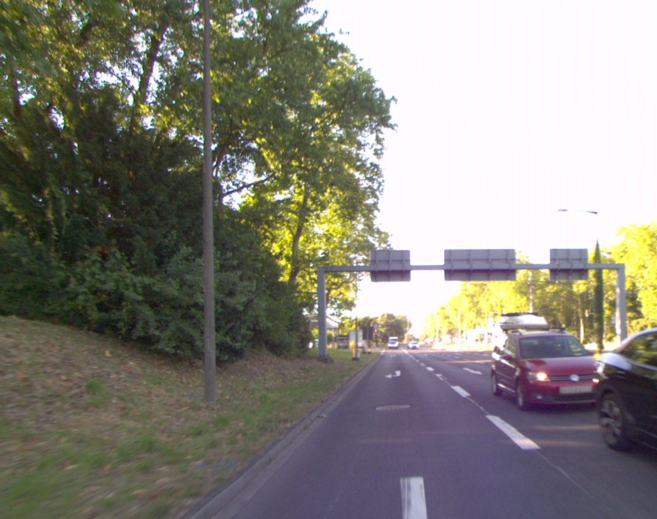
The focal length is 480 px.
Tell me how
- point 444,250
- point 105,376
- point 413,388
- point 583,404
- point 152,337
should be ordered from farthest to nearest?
point 444,250, point 413,388, point 152,337, point 105,376, point 583,404

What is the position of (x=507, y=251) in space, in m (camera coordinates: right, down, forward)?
(11.10, -0.60, 28.48)

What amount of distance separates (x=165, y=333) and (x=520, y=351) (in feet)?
32.3

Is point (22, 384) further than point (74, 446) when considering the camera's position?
Yes

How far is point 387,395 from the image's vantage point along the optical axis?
14.0 meters

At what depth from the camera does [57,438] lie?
7231mm

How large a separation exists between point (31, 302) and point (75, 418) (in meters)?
5.64

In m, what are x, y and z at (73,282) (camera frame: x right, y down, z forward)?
(-5.64, 0.67, 12.99)

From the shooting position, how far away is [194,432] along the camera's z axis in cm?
844

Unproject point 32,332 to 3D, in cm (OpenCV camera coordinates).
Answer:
(-588, 163, 1159)

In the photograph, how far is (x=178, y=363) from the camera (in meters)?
14.2

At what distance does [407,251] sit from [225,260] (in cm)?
1670

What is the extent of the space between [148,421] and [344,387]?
8.27m

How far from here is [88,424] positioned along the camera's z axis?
8131mm

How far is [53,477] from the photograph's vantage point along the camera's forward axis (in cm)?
592

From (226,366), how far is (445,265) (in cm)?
1745

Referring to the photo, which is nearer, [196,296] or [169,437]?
[169,437]

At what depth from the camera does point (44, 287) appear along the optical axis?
12625 millimetres

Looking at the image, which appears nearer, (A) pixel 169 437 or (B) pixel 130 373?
(A) pixel 169 437

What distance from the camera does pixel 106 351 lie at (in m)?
12.3

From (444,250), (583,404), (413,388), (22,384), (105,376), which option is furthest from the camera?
(444,250)

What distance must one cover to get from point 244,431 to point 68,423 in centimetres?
242

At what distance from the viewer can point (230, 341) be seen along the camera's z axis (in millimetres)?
15974
